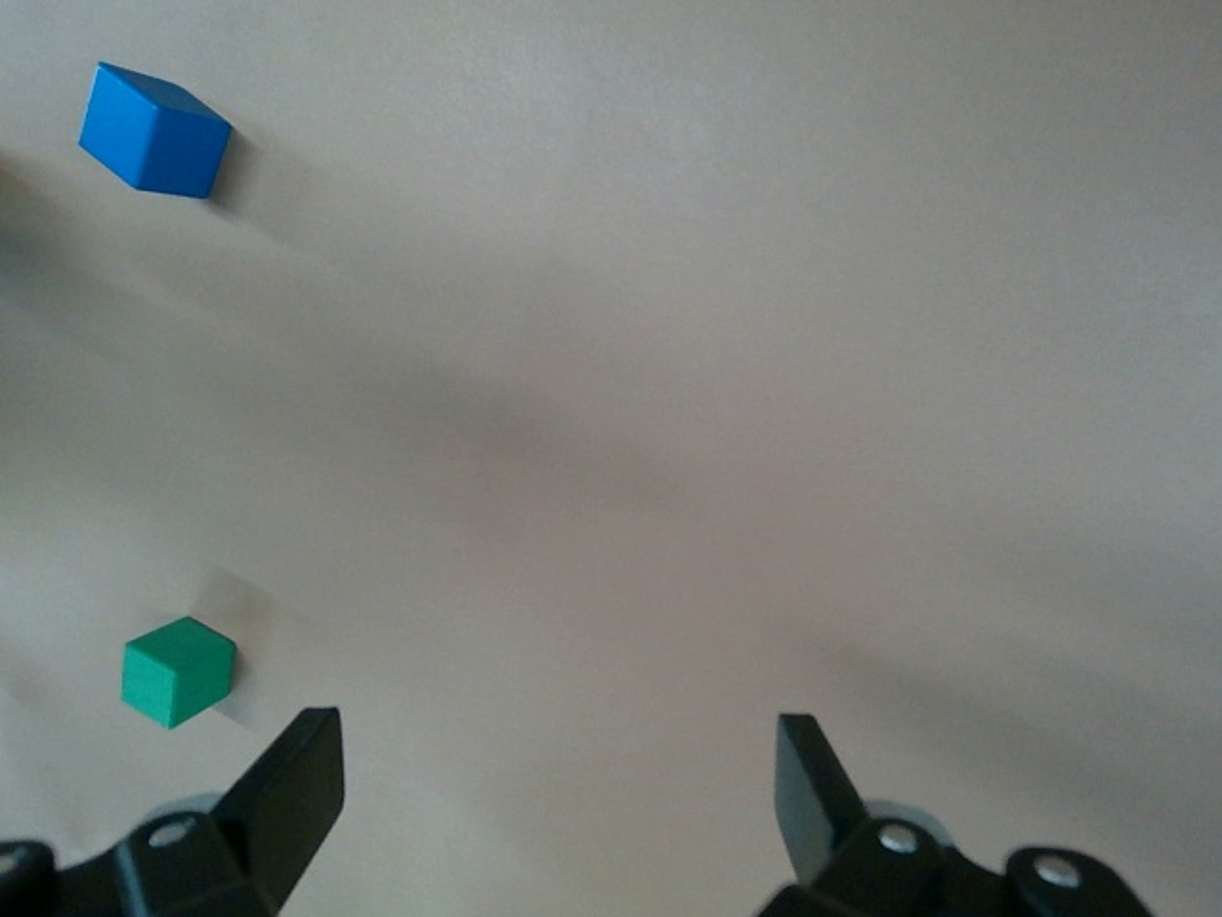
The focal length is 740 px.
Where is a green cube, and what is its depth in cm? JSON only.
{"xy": [176, 667], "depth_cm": 49.6}
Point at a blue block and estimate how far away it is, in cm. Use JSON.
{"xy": [146, 128], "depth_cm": 40.2}
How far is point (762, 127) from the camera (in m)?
0.337
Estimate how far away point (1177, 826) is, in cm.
33.7
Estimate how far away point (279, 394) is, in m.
0.470
